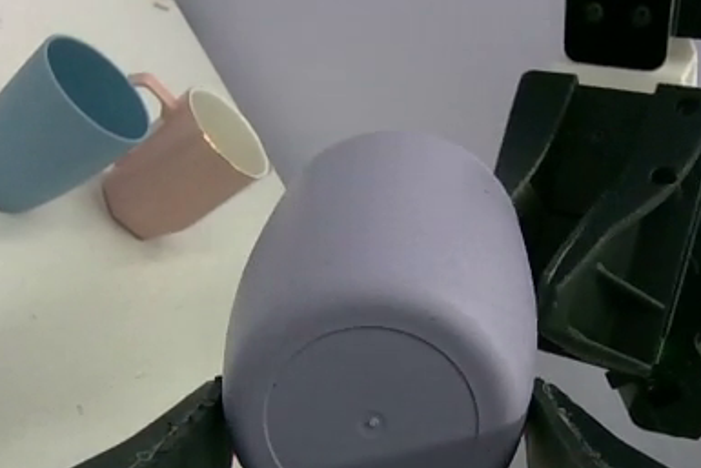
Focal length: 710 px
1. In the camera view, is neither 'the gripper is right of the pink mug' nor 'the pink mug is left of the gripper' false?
yes
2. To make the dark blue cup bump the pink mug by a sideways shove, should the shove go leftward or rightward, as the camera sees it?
rightward
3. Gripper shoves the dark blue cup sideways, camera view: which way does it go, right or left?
left
